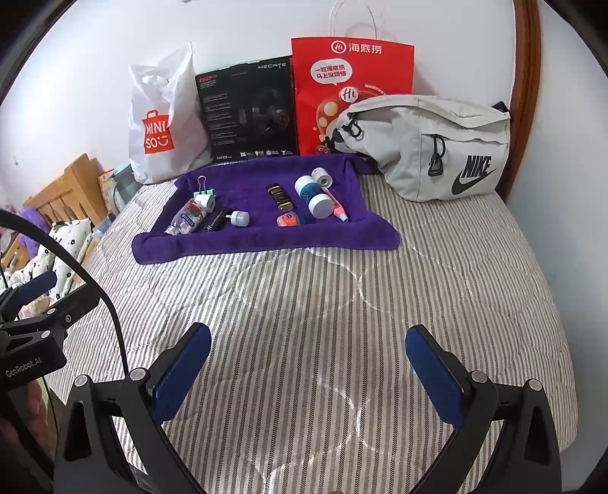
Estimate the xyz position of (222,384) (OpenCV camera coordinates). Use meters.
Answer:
(-0.087, 0.126, 0.200)

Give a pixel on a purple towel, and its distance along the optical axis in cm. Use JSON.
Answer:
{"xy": [228, 249], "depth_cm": 30.6}

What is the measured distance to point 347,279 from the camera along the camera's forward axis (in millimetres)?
277

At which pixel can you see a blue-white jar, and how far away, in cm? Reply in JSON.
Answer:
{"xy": [312, 196], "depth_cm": 33.0}

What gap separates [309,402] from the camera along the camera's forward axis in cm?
18.8

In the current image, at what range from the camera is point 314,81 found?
0.339 metres

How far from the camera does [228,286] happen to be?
0.280 meters

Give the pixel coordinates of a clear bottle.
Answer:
[186,220]

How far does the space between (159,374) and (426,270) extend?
0.298 metres

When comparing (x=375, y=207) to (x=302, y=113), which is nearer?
(x=375, y=207)

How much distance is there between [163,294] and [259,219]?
18.4 cm

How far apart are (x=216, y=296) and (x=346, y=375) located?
6.99 inches

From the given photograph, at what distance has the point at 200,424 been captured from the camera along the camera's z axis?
0.559 feet

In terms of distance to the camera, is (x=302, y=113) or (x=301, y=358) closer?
(x=301, y=358)

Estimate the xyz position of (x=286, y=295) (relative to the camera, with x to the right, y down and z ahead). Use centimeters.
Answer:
(-2.6, 4.2, 26.9)

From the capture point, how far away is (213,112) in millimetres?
409

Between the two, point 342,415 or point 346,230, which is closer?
point 342,415

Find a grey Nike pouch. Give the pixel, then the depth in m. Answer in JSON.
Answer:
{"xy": [437, 148], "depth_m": 0.290}

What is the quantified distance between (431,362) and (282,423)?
0.527 ft

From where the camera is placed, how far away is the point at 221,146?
0.476m

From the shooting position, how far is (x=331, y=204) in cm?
33.2

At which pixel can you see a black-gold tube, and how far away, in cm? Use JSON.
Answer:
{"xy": [279, 197], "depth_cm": 37.0}

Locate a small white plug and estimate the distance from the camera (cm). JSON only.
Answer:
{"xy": [240, 219], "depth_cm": 33.1}
